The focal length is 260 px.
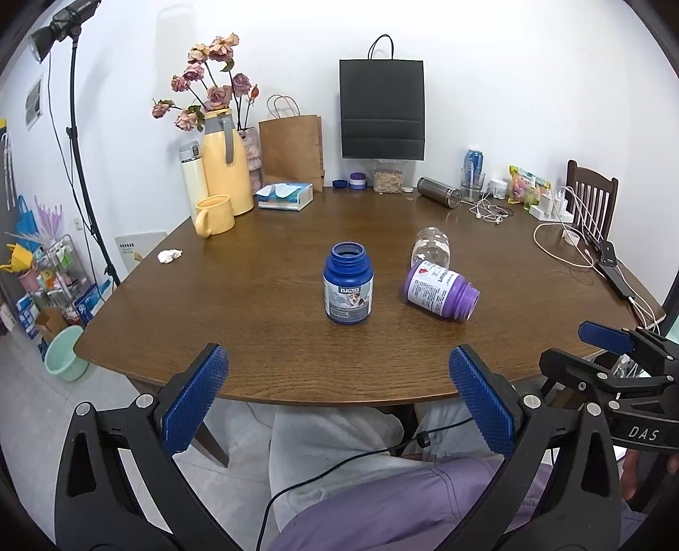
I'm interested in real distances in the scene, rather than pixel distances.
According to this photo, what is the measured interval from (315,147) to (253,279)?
54.6 centimetres

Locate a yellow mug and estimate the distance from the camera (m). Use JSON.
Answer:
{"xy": [214, 214], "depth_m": 0.572}

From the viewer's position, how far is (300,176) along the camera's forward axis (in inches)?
32.69

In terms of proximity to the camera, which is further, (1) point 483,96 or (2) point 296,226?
(1) point 483,96

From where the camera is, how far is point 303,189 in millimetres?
700

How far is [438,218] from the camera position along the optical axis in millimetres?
646

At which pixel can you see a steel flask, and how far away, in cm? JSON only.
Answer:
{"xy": [438, 192], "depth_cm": 72.2}

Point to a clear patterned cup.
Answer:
(431, 248)

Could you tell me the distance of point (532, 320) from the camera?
1.056 feet

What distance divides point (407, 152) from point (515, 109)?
54.7 centimetres

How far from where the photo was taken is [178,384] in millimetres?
70

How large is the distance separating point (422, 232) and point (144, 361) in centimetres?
49.6

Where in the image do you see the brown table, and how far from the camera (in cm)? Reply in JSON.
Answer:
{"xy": [254, 296], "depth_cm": 39.7}

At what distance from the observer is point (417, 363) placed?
0.285 metres

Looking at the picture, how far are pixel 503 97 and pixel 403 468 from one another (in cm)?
113.9

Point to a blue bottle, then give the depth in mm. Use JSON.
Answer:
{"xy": [348, 284], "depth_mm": 307}

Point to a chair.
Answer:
(592,195)

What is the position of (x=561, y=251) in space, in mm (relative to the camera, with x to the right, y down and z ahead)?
(600, -50, 505)

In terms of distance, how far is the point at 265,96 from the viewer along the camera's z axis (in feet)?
2.367

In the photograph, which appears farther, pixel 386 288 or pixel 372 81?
pixel 372 81

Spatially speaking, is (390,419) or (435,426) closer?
(435,426)

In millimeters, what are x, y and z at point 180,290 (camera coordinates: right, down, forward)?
(-282, 37, 412)

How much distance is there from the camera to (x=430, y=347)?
0.998 ft
